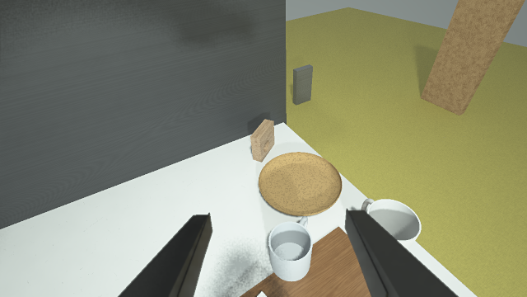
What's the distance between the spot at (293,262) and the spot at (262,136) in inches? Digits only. 13.3
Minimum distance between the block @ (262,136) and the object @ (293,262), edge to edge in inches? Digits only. 9.3
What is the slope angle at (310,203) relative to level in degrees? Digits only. 0
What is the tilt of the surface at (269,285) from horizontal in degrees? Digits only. 0
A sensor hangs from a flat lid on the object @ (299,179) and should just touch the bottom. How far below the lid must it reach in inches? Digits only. 0.8
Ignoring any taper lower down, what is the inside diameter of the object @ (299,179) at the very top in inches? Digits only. 8.0
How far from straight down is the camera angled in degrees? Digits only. 49
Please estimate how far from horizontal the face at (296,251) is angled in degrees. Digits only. 0
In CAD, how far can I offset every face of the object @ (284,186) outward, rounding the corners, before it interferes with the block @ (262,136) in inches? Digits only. 1.2
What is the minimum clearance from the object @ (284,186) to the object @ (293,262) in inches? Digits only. 1.0
